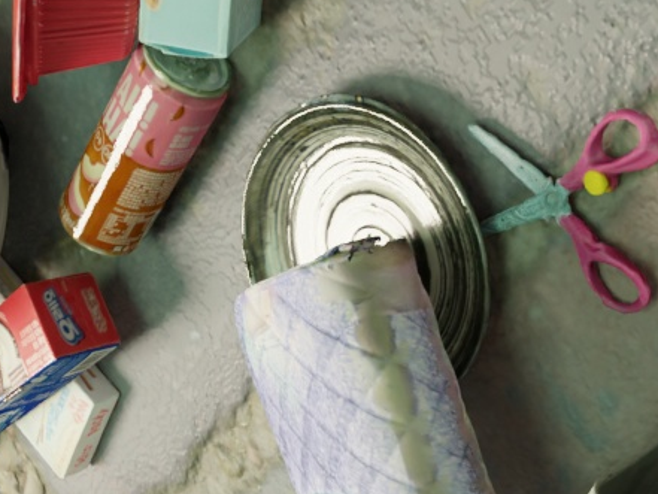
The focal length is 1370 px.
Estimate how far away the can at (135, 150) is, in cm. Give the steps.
Edge pixels: (189, 57), (93, 252)
True size ≈ 13.0 cm
Size in pixels = √((189 − 93)² + (252 − 57)²) = 217 px
Depth = focal length × true size ÷ size in pixels = 1370 × 13.0 ÷ 217 = 82.1 cm
